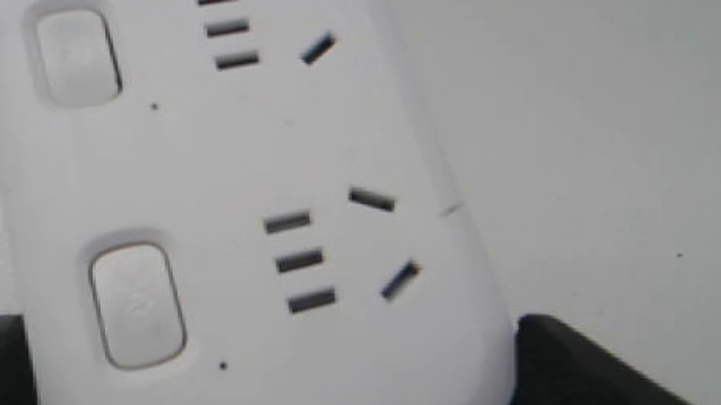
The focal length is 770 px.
<question>Sliding the power strip straight sideways in the image until it meets the switch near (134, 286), which direction would it travel: left or right?</question>
<answer>left</answer>
<question>Wiping the photo from its left edge toward its right edge, which gets reached sooner, the switch or the power strip?</question>
<answer>the switch</answer>
